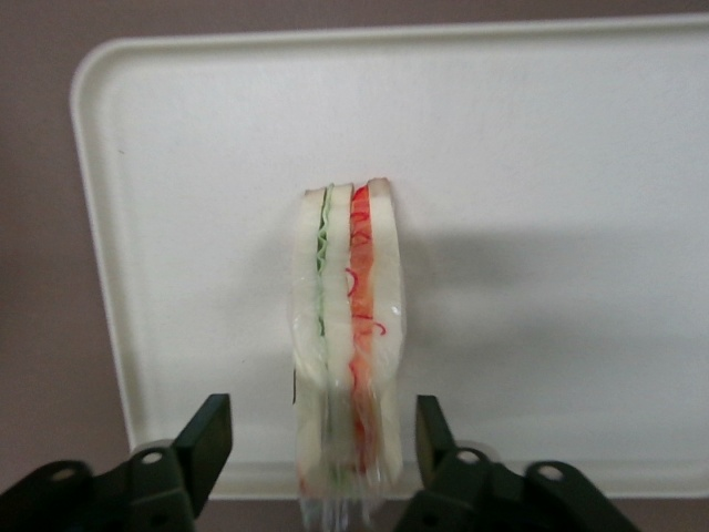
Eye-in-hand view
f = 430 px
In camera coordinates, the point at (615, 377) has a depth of 10 inches.
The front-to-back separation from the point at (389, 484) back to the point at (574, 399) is 4 inches.
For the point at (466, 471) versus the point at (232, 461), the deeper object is the point at (232, 461).
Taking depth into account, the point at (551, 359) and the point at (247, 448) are 8 inches apart.
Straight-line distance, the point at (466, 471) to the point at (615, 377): 8 inches.
